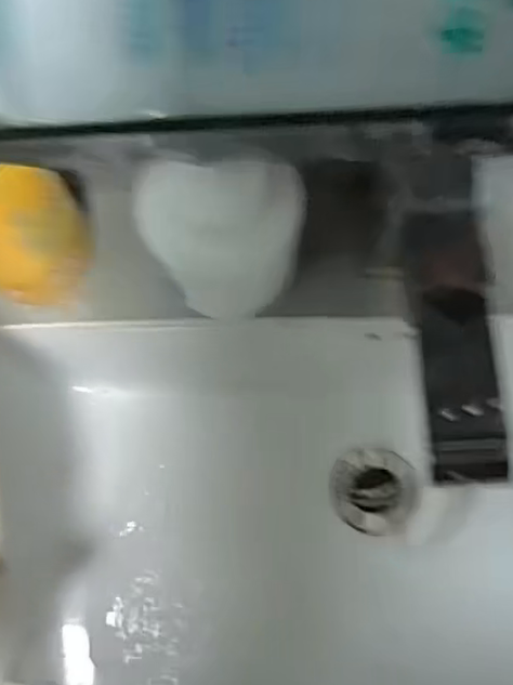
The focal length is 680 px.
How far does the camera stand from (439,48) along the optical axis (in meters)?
0.134

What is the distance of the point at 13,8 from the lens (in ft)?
0.401

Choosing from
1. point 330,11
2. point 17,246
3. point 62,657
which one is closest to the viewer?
point 330,11

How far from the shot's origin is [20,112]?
126 mm

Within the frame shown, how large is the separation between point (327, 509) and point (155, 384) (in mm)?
152

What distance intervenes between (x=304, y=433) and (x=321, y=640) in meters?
0.147

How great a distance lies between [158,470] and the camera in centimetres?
48.4

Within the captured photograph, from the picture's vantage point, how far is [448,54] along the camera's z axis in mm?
134

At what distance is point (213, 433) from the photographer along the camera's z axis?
1.597 ft

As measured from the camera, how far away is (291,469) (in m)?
0.489

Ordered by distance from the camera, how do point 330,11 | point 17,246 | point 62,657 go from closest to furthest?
point 330,11, point 17,246, point 62,657

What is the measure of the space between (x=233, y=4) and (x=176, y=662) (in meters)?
0.446

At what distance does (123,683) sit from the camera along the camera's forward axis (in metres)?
0.452

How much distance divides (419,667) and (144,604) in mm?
195

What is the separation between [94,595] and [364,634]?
0.632 feet

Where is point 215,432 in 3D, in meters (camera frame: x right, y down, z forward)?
(-0.030, 0.066, 0.487)

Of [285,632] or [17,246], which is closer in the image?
[17,246]

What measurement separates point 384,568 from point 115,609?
19.3cm

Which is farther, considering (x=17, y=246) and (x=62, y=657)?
(x=62, y=657)

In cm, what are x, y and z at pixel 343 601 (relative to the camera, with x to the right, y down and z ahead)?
(6.1, 18.5, 48.2)

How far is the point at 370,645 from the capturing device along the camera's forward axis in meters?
0.475

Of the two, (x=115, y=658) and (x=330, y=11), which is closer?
(x=330, y=11)

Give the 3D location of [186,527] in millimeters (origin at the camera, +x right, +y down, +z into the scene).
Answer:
(-51, 135, 484)
